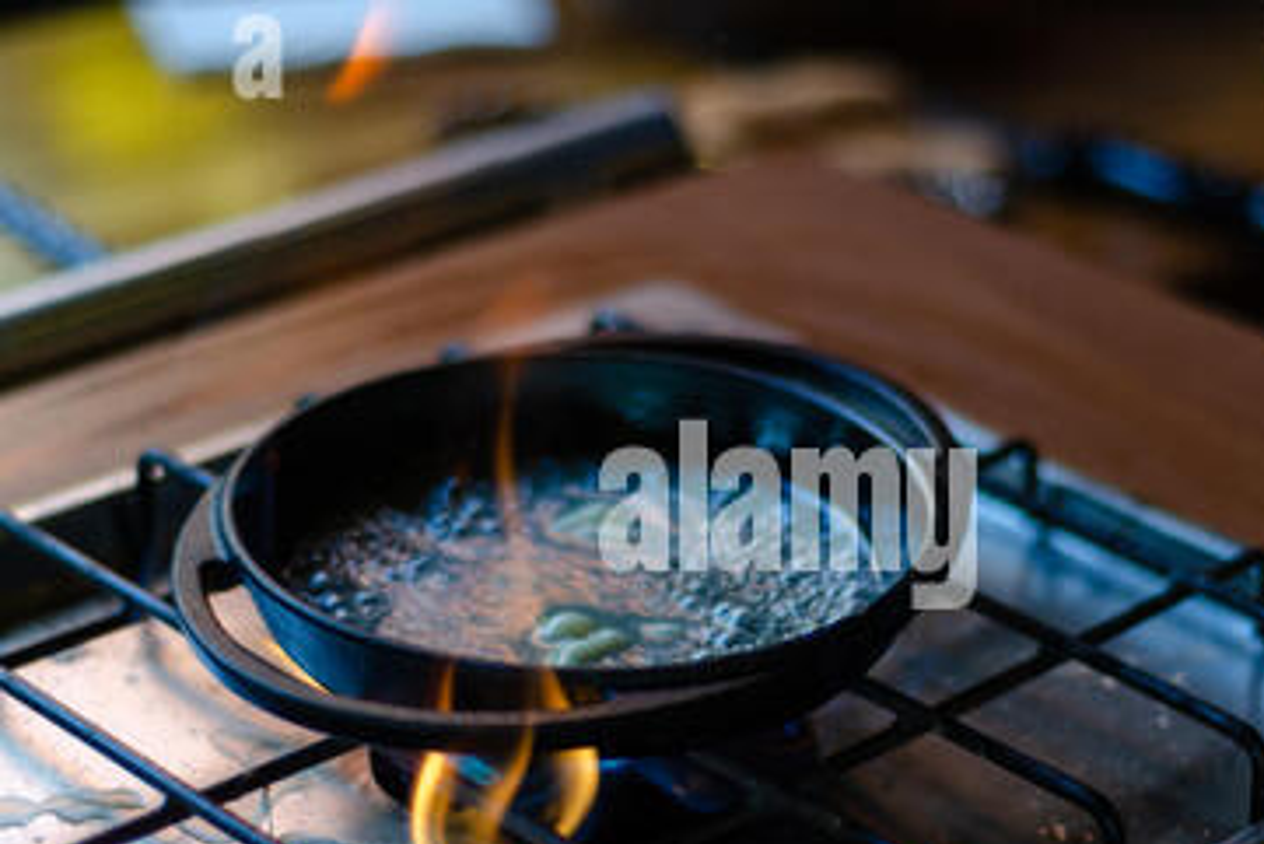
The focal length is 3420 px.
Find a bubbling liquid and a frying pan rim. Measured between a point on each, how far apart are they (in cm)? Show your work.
Bubbling liquid: pixel (565, 576), depth ≈ 108.4 cm
Frying pan rim: pixel (603, 348), depth ≈ 114.7 cm
Gap across the image ≈ 7.7 cm
Depth gap = 114.7 − 108.4 = 6.3 cm
Distance = √(gap across the image² + depth gap²) = √(7.7² + 6.3²) = 9.9 cm
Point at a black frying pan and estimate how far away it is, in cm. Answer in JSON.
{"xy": [544, 429], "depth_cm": 115.0}
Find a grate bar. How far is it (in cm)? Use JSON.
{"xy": [166, 821], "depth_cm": 97.8}
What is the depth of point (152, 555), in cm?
117.9
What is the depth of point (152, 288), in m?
1.358
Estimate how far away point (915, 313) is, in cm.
137.1
